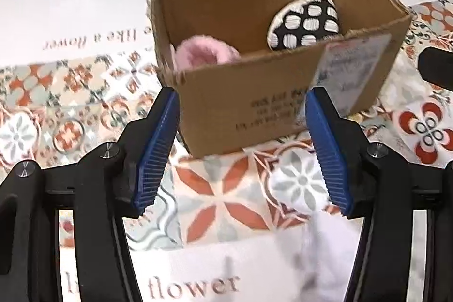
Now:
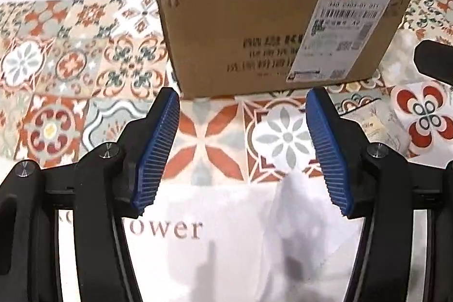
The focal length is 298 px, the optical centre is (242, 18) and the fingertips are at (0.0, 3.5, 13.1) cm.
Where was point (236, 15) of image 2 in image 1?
[243, 82]
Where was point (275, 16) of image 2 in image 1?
[281, 76]
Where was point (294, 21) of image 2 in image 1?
[300, 77]
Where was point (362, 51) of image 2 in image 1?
[364, 87]
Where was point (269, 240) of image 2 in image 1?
[300, 280]
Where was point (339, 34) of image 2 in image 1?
[343, 78]
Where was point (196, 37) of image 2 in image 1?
[203, 105]
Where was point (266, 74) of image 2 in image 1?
[274, 124]
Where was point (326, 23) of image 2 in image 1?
[330, 73]
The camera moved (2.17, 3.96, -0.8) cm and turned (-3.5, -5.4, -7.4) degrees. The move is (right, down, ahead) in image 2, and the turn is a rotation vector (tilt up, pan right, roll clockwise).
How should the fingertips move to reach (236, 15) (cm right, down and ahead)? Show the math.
In image 1: (243, 82)
Lens distortion: small
Without the rotation = (243, 82) rotated by (3.5, 5.4, 7.4) degrees = (264, 65)
Disparity in y = 65 − 15 = 50 px
Pixels from centre = 65 − 18 = 47 px
Depth = (focal length × move down − pixels from centre × move ahead) / disparity = (298 × 3.96 − 47 × (-0.8)) / 50 = (1180.08 − (-37.6)) / 50 = 1217.68 / 50 = 24.4 cm
Right of the camera = (x − centre x) × depth / focal length = (236 − 242) × 24.4 / 298 = -0.5 cm
Down from the camera = (y − centre y) × depth / focal length = (15 − 18) × 24.4 / 298 = -0.2 cm
Offset = (right, down, depth) − fingertips = (-0.5, -0.2, 24.4) − (0.0, 3.5, 13.1) = (-0.5, -3.7, 11.3) cm
If I closed now, would that point be between the fingertips? no
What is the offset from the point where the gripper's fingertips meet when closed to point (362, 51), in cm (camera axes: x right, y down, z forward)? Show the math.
In image 1: (364, 87)
Lens distortion: too large to triangulate
Depth by eye ≈ 29.3 cm
Right of the camera ≈ 12.5 cm
Down from the camera ≈ 3.4 cm
Offset = (right, down, depth) − fingertips = (12.5, 3.4, 29.3) − (0.0, 3.5, 13.1) = (12.5, -0.1, 16.2) cm
If I closed now, would that point be between the fingertips? no
